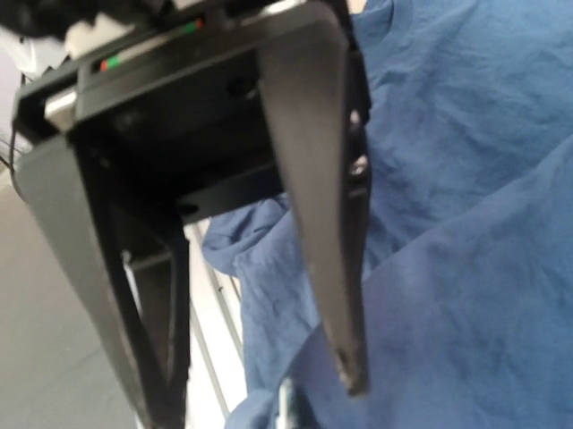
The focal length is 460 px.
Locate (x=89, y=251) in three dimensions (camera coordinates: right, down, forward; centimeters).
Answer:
(-4.5, 0.9, 10.2)

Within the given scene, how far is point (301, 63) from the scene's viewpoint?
0.097m

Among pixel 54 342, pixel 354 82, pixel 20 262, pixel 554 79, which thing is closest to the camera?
pixel 354 82

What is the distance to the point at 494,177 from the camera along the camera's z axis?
0.976 ft

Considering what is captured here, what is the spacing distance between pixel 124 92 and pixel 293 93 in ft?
0.138

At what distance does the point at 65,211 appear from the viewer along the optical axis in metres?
0.103

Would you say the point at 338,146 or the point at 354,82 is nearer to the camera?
the point at 338,146

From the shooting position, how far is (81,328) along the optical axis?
1.414 feet

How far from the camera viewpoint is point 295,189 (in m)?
0.095

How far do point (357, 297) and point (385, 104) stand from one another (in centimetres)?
30.0

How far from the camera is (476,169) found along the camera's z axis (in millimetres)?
308

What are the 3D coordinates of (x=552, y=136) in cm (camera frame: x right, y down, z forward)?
(18.9, -5.5, 28.8)

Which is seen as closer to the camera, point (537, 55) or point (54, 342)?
point (537, 55)

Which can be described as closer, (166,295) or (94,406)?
(166,295)

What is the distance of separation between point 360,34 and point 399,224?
0.205 metres

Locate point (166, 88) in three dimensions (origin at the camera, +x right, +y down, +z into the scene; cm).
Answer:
(-2.7, -3.0, 10.4)

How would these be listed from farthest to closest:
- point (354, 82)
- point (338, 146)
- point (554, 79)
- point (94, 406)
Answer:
point (94, 406), point (554, 79), point (354, 82), point (338, 146)

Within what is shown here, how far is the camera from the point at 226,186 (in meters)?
0.146

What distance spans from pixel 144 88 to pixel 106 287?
4.8 centimetres

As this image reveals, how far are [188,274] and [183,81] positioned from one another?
0.067 m

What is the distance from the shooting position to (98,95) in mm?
109

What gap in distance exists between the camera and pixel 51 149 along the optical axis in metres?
0.105

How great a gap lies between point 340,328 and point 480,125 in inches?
11.07
